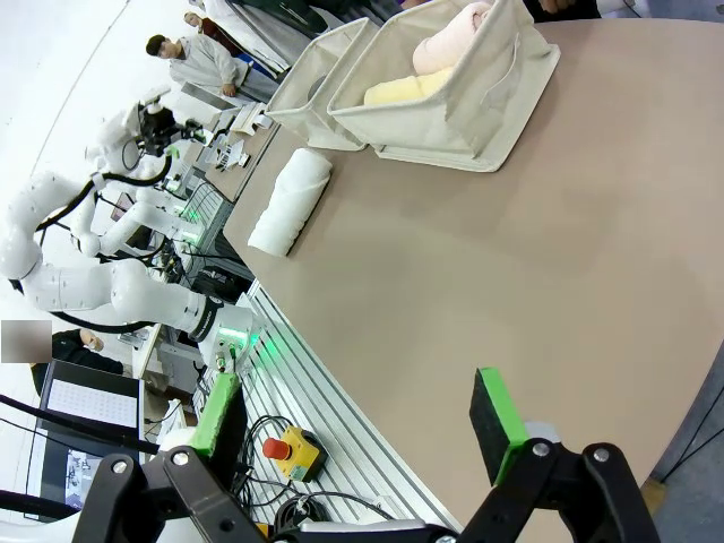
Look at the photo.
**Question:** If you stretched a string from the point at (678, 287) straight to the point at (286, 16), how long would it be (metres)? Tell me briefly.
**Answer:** The point at (678, 287) and the point at (286, 16) sit about 2.113 m from each other.

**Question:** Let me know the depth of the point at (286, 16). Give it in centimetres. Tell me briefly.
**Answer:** Looking through the camera, the point at (286, 16) is about 175.4 cm away.

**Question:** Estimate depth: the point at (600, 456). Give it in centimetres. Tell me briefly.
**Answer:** In camera coordinates, the point at (600, 456) has a depth of 8.3 cm.

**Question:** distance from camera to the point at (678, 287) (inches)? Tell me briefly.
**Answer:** The distance from the camera to the point at (678, 287) is 10.1 in.

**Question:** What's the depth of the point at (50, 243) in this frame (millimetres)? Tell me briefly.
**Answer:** Seen from the camera, the point at (50, 243) lies at a depth of 3179 mm.

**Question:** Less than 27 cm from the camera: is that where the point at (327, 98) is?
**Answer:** no

